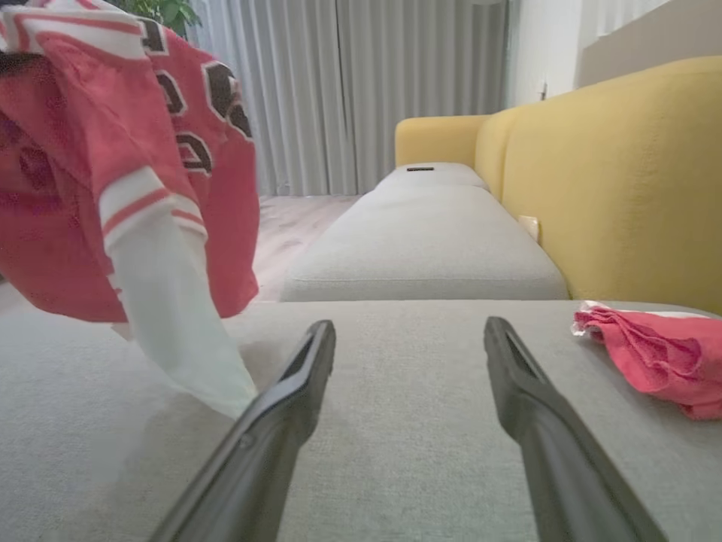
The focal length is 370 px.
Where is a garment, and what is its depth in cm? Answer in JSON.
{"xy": [92, 172], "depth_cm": 17.2}
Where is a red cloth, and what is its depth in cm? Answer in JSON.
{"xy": [714, 366], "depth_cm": 24.6}
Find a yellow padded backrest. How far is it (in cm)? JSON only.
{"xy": [670, 164], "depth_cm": 50.8}
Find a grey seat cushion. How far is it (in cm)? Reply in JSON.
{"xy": [423, 243], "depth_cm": 77.3}
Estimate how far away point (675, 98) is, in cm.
49.5
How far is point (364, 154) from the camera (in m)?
3.713
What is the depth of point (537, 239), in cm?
94.5
